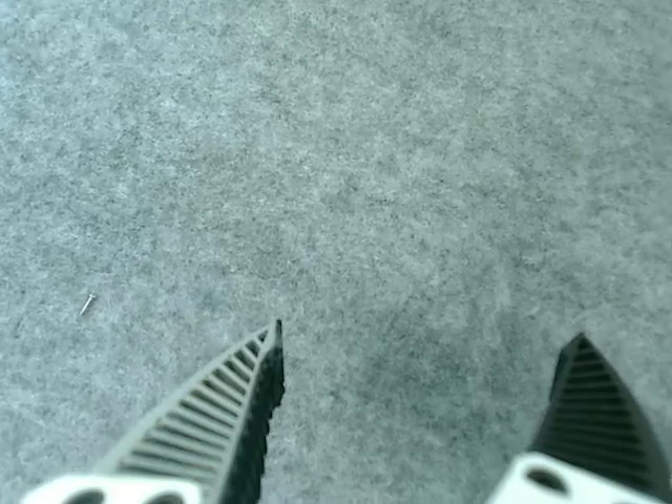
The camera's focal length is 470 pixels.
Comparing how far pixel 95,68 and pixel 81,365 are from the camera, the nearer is pixel 81,365.
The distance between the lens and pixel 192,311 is 0.199 m.
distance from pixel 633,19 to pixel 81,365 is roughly 0.307 m
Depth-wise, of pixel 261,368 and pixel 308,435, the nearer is pixel 261,368.
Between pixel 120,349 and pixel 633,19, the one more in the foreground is pixel 120,349.
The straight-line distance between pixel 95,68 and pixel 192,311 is 0.126 m.
